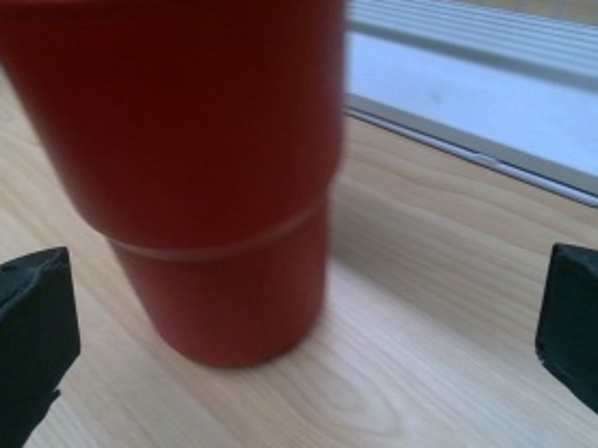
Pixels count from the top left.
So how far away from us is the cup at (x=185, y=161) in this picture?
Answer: 10 cm.
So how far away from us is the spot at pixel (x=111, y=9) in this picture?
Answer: 8 cm.
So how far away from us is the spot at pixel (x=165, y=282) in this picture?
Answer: 14 cm.
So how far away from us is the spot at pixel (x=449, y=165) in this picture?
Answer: 25 cm.
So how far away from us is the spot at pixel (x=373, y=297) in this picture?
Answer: 19 cm.
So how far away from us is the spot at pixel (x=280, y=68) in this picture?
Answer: 10 cm.
